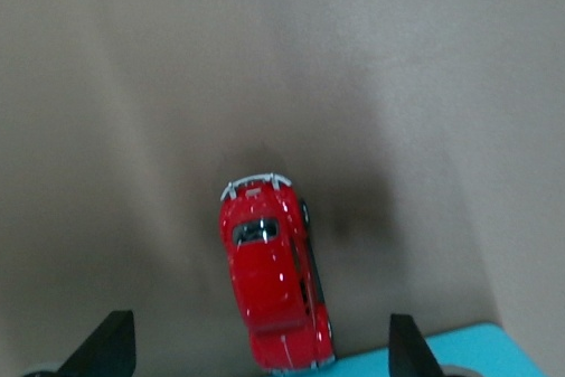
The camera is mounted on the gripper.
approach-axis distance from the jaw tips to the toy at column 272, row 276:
48mm.
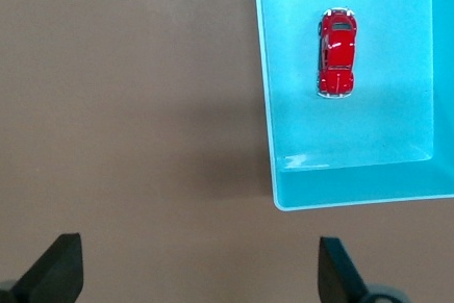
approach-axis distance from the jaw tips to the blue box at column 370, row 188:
326mm.
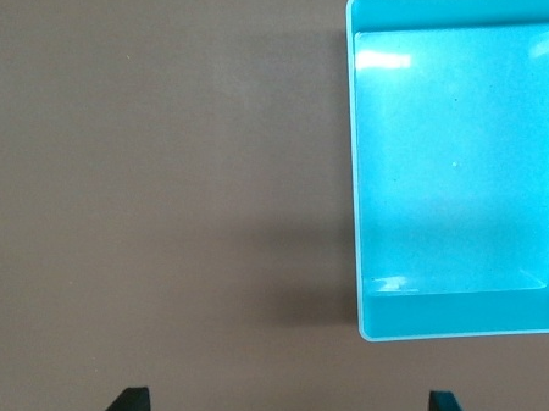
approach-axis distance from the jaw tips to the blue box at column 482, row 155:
372mm.
